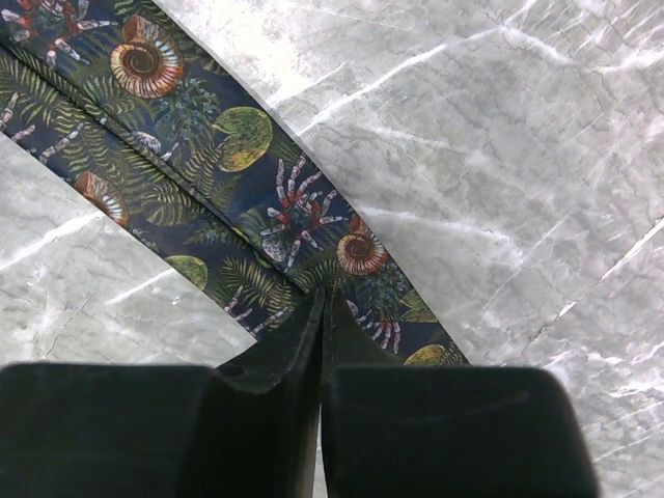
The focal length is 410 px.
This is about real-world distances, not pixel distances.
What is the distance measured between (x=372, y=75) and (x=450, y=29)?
0.031m

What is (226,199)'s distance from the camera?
0.456 feet

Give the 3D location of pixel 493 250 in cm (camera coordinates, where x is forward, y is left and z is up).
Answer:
(16.6, -6.3, -0.2)

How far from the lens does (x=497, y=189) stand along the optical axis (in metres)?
0.158

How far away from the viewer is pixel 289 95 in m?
0.138

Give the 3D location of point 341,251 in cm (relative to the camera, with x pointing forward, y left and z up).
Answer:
(15.0, -0.1, -0.2)

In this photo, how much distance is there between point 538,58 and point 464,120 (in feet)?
0.112

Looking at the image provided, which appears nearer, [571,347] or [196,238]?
[196,238]

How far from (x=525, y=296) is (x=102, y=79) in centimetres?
17.6

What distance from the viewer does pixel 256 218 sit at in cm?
14.2

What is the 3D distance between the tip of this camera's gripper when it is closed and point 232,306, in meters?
0.035

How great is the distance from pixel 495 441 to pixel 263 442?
3.4 cm

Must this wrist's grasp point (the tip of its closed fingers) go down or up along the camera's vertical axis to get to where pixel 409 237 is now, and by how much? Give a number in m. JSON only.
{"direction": "up", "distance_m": 0.022}

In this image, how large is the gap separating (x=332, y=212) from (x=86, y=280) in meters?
0.093

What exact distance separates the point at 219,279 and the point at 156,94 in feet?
0.213

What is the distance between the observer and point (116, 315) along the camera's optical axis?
0.152 meters

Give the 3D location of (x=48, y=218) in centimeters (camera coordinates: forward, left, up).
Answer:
(13.9, 10.0, 1.0)

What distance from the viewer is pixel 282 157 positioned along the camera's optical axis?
13.9 centimetres

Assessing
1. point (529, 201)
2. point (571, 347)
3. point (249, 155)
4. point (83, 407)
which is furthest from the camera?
point (571, 347)

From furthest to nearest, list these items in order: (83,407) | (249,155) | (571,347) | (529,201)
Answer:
(571,347), (529,201), (249,155), (83,407)

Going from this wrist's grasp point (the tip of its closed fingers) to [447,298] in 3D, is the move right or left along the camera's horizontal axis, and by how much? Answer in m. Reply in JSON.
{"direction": "right", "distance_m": 0.050}

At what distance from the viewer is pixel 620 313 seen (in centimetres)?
18.5

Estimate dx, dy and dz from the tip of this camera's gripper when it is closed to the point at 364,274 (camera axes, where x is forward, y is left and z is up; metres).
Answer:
(0.005, -0.015, 0.008)

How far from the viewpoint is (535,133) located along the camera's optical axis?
15.4 centimetres

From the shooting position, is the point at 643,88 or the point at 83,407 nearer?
the point at 83,407

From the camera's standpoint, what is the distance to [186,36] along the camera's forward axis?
0.127 meters

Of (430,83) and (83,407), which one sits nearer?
(83,407)
